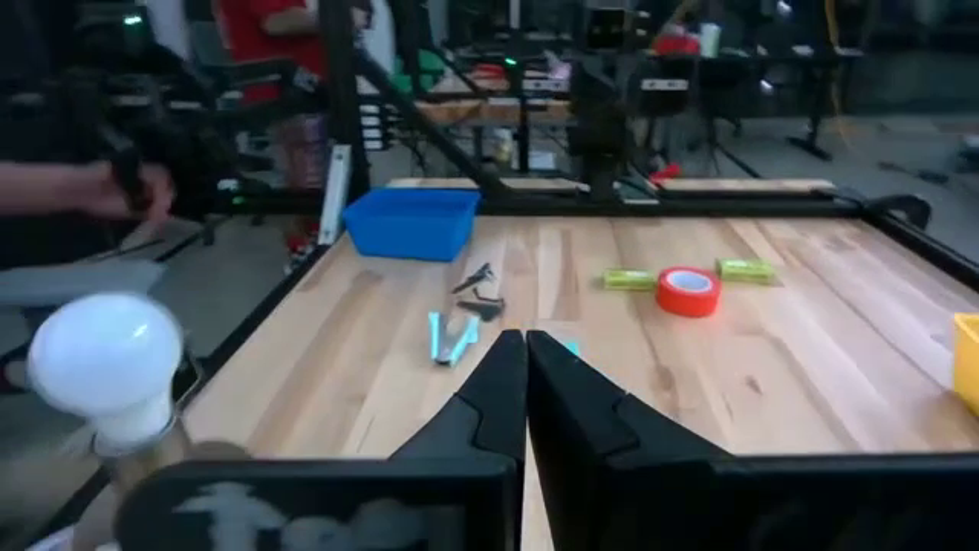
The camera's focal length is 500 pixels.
**Need the farther of the brushed metal cylinder at 130,464 and the basket at 406,222 from the camera. Answer in a sentence.**
Between the brushed metal cylinder at 130,464 and the basket at 406,222, the more distant from the lens is the basket.

**Planning a pinch grasp: is the basket at 406,222 narrower than the 26 cm finger gap?**
Yes

**What is the distance between the camera and the white ball at 107,346? Answer in a sentence.**
The z-distance from the camera to the white ball at 107,346 is 21.9 cm.

